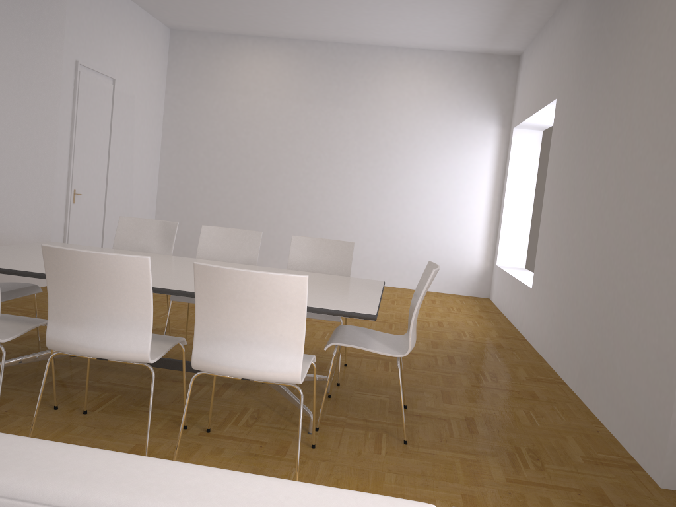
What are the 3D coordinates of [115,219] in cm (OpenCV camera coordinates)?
(-297, -29, 783)

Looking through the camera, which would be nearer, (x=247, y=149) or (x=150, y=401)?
(x=150, y=401)

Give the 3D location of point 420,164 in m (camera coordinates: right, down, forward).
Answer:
(1.20, -1.13, 8.57)

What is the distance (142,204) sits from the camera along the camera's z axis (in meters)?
8.60

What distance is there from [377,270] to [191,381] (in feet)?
20.8

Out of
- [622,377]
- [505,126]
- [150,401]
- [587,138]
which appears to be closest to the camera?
[150,401]

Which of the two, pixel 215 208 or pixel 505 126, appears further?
pixel 215 208

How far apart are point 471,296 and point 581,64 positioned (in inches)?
166

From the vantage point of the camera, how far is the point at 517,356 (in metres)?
5.25

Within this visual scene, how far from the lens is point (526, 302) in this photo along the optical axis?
6.18m

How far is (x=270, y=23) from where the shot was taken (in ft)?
26.2

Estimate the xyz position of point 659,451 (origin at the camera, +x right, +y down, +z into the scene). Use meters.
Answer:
(1.60, 1.05, 2.91)

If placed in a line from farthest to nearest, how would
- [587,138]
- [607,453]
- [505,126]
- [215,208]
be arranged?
[215,208] > [505,126] > [587,138] > [607,453]

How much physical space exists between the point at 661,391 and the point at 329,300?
1745 millimetres

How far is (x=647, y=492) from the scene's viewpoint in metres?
2.81

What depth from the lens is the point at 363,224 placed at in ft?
28.6

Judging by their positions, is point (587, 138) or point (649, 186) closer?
point (649, 186)

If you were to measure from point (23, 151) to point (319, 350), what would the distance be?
3425 millimetres

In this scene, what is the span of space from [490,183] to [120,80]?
5.25 metres

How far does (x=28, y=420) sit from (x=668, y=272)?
3324mm

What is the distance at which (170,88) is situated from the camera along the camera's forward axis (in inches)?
351

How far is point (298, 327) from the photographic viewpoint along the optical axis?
2.41 meters

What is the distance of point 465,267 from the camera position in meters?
8.59
